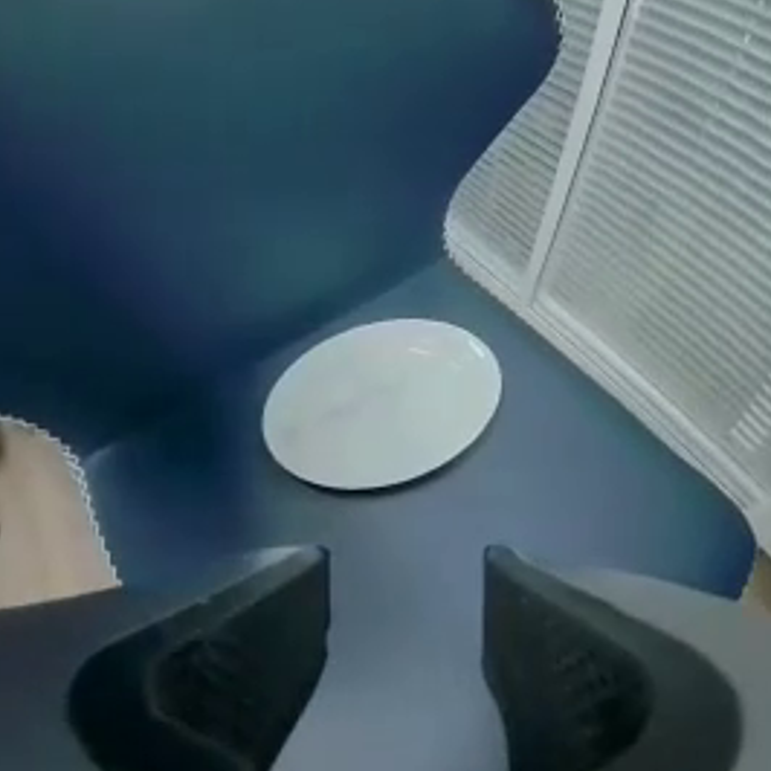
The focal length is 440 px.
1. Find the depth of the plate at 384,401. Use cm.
~32.0 centimetres
